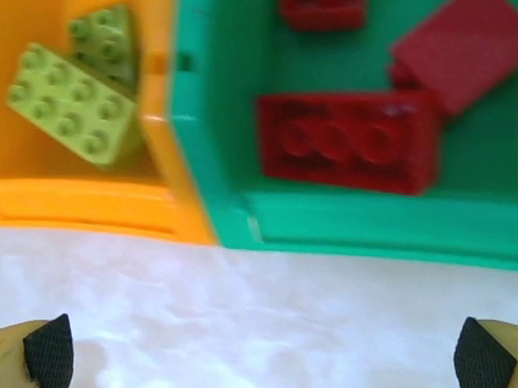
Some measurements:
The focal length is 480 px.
Edge to edge, how wide is the lime green brick at [76, 104] in centimetres?

The lime green brick at [76, 104]: about 3.2 cm.

What distance is the lime green brick at [76, 104] from the camera at in centimetres?

Approximately 19.9 cm.

